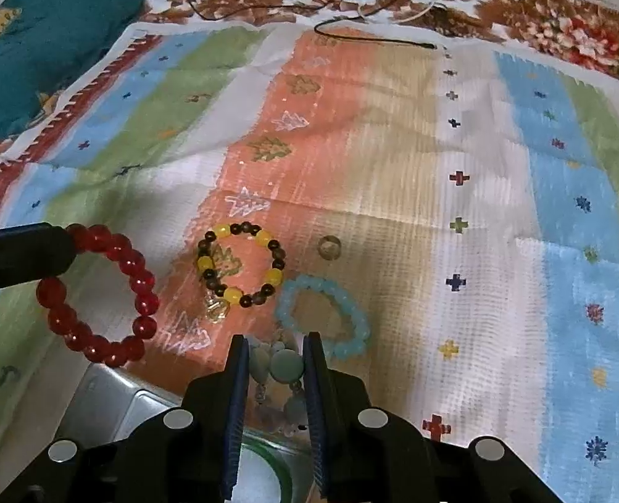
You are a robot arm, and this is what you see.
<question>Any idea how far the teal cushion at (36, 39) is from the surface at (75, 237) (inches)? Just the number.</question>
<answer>28.0</answer>
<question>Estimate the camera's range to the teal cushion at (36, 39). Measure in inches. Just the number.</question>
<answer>20.2</answer>
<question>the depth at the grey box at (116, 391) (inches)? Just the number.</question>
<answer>7.9</answer>
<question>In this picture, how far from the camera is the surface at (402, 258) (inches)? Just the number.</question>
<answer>11.7</answer>
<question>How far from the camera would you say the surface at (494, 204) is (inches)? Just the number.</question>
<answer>12.6</answer>
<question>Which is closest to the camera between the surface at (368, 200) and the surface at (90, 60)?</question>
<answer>surface at (368, 200)</answer>
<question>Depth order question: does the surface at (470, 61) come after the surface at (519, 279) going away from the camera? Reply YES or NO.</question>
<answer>YES</answer>
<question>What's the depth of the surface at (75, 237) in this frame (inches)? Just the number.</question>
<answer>5.1</answer>
